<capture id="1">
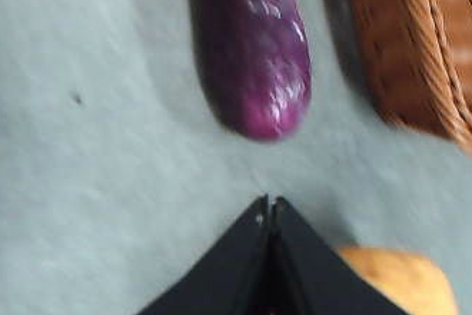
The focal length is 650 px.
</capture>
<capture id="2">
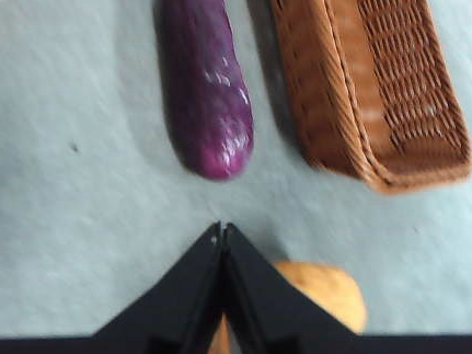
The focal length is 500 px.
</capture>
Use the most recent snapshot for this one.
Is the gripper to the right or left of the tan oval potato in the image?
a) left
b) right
a) left
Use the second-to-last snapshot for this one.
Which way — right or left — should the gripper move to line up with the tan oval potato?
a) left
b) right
b) right
